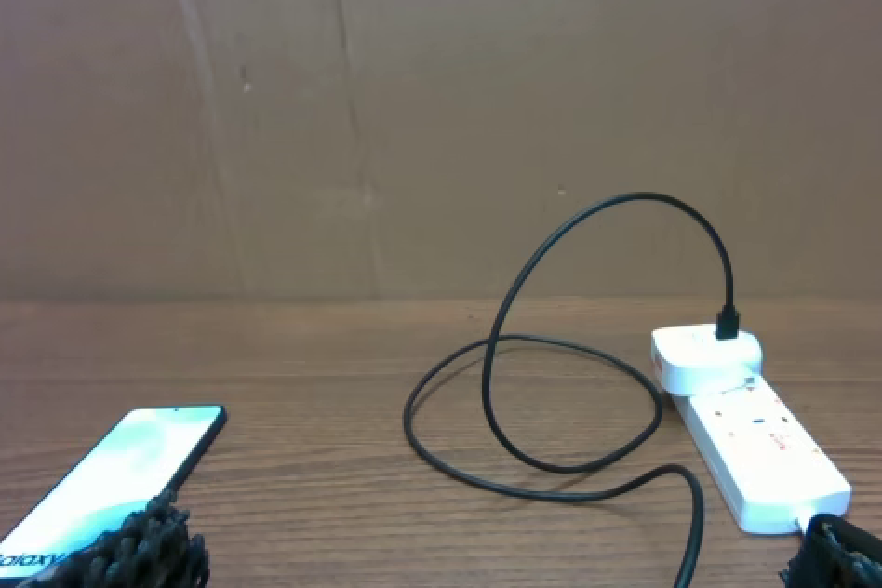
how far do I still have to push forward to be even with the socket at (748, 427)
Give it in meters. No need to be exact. 0.24 meters
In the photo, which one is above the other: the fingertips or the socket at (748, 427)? the socket at (748, 427)
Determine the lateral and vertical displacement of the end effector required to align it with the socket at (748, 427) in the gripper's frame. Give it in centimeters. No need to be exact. 15 centimeters right; 14 centimeters down
